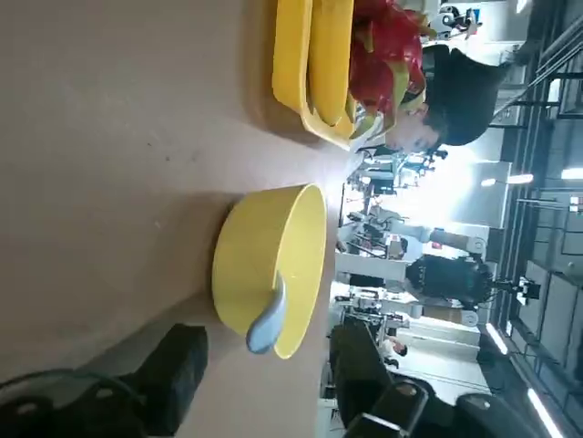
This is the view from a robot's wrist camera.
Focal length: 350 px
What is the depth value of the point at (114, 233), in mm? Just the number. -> 139
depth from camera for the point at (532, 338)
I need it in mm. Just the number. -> 5638
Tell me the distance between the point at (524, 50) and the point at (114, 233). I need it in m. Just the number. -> 6.818
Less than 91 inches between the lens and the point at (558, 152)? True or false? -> False
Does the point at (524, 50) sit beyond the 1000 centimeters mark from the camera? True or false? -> False
